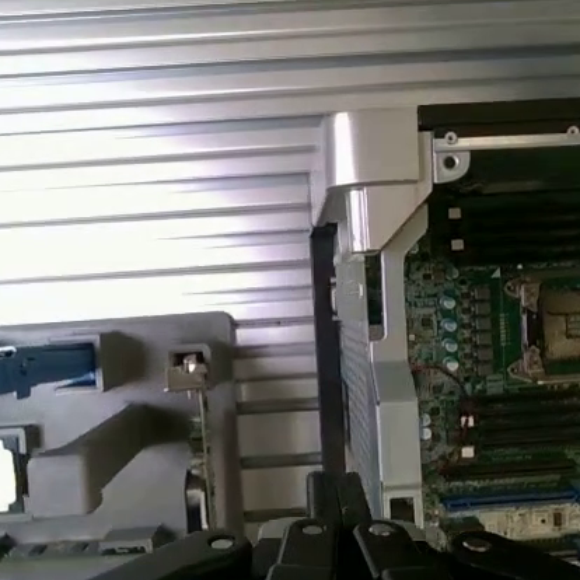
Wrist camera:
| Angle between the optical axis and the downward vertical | 3° |
